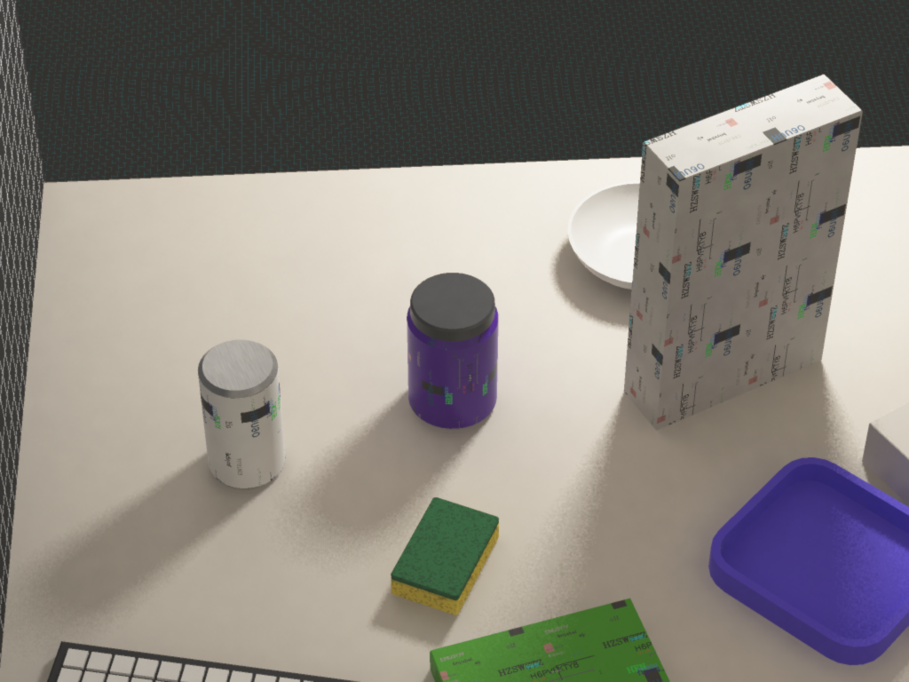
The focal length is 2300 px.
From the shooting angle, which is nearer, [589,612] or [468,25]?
[589,612]

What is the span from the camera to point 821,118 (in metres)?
1.85

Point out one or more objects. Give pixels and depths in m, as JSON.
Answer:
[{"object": "box", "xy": [738, 249], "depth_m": 1.896}, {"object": "jar", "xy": [452, 350], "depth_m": 1.932}]

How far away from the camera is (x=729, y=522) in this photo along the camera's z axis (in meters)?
1.90

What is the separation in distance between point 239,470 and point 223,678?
206 mm

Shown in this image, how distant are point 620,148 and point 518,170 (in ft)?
4.33

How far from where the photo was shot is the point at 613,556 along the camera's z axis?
1911mm

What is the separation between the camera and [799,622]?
1837mm

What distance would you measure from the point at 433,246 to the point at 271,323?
0.589ft

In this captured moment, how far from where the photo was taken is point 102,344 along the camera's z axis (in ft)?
6.83

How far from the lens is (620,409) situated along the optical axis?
202.6 cm

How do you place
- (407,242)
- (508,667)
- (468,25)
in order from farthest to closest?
(468,25) > (407,242) > (508,667)

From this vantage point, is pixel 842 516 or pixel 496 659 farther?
pixel 842 516

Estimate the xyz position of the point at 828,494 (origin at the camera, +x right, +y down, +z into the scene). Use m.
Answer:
(0.317, 0.130, 1.954)

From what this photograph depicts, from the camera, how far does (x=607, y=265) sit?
214.9 centimetres

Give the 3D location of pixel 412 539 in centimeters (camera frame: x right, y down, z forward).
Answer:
(-3.5, 16.3, 189.0)

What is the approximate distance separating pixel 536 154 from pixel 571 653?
1.81 meters

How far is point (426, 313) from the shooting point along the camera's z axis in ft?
6.34
